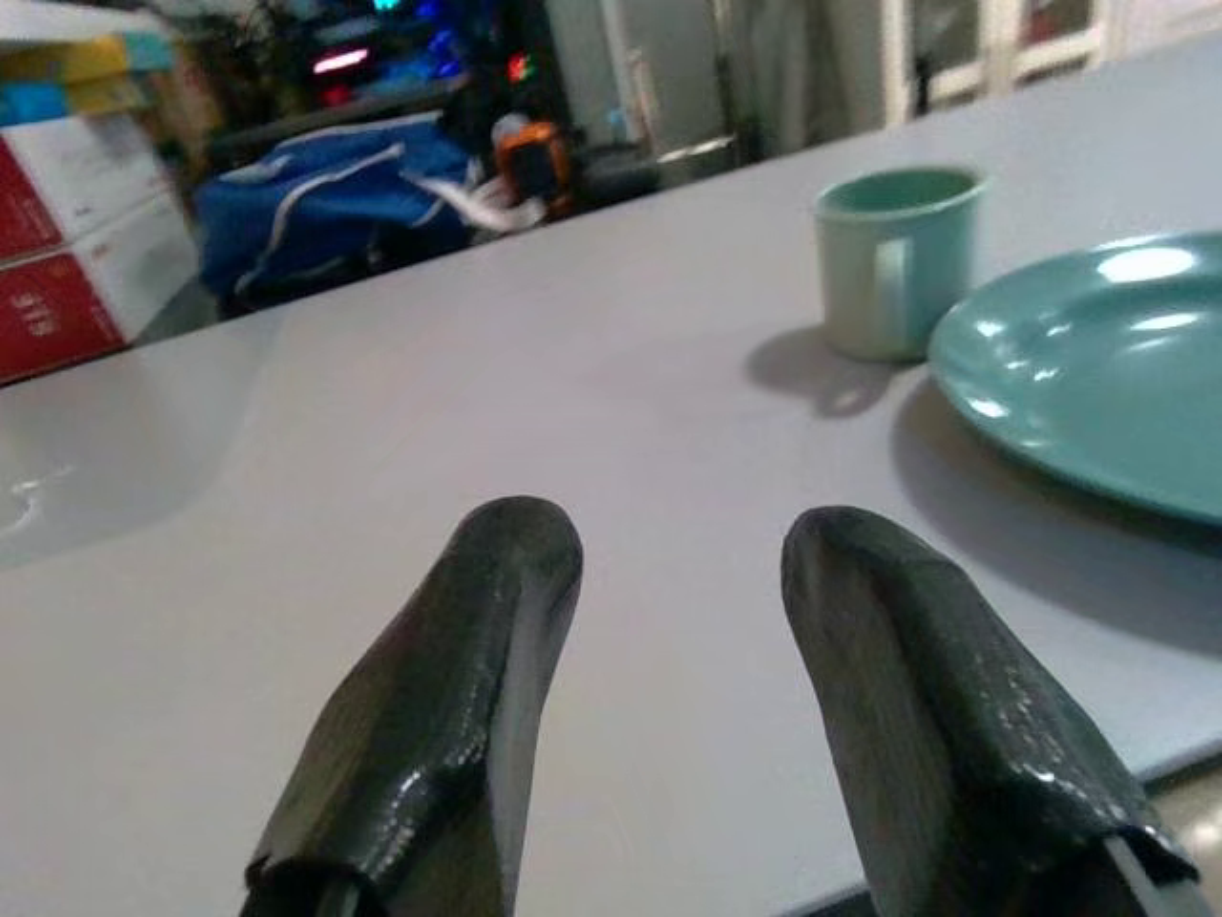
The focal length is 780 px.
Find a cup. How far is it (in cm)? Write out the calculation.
Pixel: (896, 258)
Edge pixels: (820, 263), (970, 263)
Apparent size = 970 - 820 = 150 px
Real size ≈ 7.0 cm
Distance from the camera = focal length * real size / apparent size = 780 * 7.0 / 150 = 36.4 cm
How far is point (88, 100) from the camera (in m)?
0.93
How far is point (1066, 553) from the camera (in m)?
0.25
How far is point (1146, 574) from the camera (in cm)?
23.8
